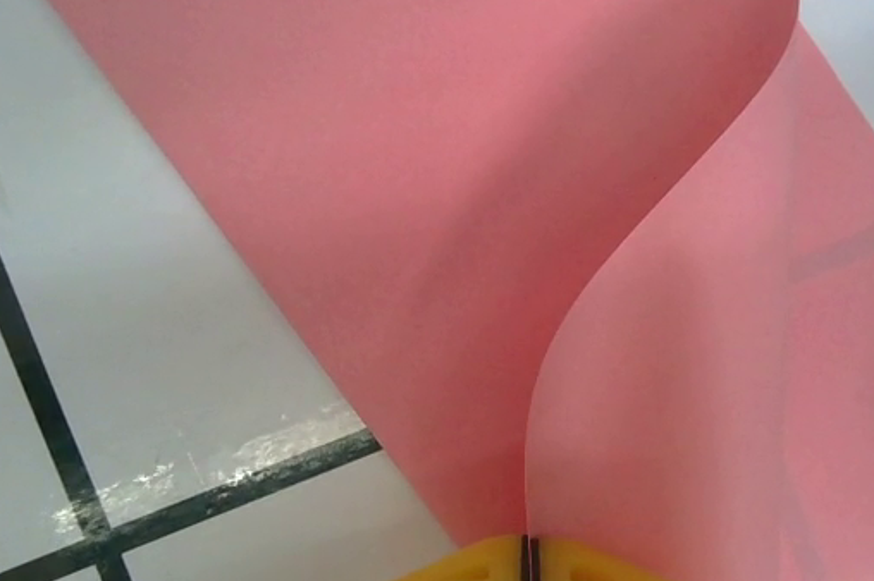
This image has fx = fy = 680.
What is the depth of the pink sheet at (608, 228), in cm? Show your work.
Actual size ~ 9.5 cm
Opposite edges: (362, 412), (827, 66)
Size in the image = sqrt((827 - 362)**2 + (412 - 66)**2) = 580 px
Depth = focal length * actual size / size in the image = 680 * 9.5 / 580 = 11.1 cm
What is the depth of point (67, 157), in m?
0.100
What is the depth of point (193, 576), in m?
0.101
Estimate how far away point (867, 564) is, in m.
0.112
